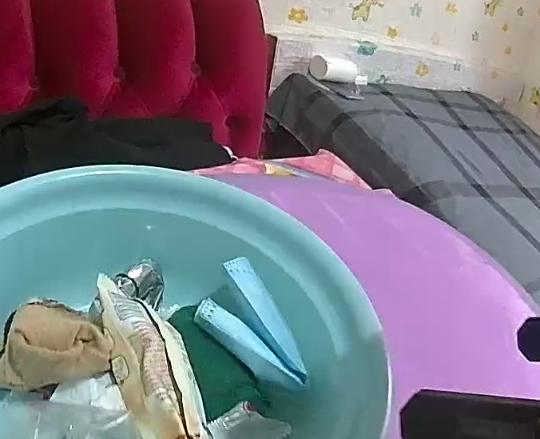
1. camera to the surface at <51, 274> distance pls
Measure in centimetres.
30.5 cm
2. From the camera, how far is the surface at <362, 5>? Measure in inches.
56.7 in
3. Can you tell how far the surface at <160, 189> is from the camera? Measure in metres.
0.332 m
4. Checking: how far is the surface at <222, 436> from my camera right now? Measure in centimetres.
25.0 cm
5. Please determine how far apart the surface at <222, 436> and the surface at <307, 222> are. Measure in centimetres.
27.1 cm
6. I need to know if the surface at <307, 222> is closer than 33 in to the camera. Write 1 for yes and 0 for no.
1
